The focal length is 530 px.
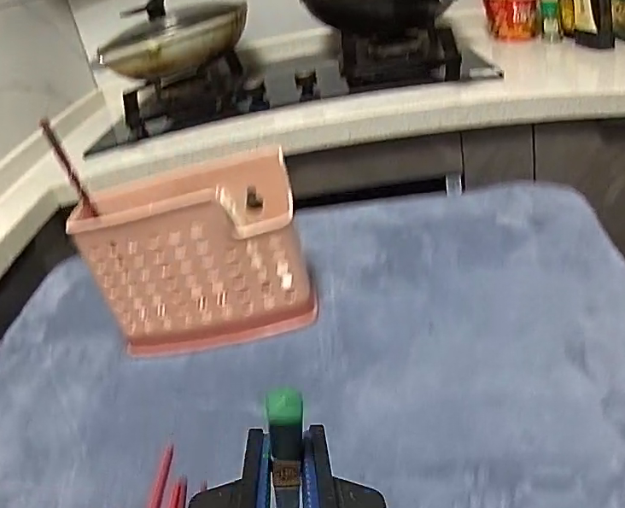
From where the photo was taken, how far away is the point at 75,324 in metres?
0.55

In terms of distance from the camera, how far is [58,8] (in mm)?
1135

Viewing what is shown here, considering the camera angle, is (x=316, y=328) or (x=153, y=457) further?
(x=316, y=328)

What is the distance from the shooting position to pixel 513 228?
1.757 ft

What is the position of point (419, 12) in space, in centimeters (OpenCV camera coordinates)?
(19.7, -44.6, 88.6)

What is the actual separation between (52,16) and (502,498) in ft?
4.40

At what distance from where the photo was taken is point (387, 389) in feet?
1.27

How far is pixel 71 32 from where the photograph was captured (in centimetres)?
119.5

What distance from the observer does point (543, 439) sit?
0.32 meters

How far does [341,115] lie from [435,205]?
0.814 ft

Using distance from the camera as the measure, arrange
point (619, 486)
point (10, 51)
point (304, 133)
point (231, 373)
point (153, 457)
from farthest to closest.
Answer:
point (10, 51), point (304, 133), point (231, 373), point (153, 457), point (619, 486)

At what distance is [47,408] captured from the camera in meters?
0.44

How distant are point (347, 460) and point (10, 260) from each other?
0.60m

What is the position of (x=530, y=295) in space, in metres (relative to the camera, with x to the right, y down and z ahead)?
(0.194, 0.033, 0.441)

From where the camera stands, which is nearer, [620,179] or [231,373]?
[231,373]

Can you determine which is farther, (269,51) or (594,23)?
(269,51)

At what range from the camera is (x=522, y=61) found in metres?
0.90

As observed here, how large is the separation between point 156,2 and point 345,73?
15.90 inches

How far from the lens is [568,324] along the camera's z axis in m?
0.40

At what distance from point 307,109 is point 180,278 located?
1.577ft

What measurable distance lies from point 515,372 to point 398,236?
225 mm

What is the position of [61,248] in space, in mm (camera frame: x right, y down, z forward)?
(-436, -19, 854)

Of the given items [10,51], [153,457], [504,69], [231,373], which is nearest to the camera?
[153,457]
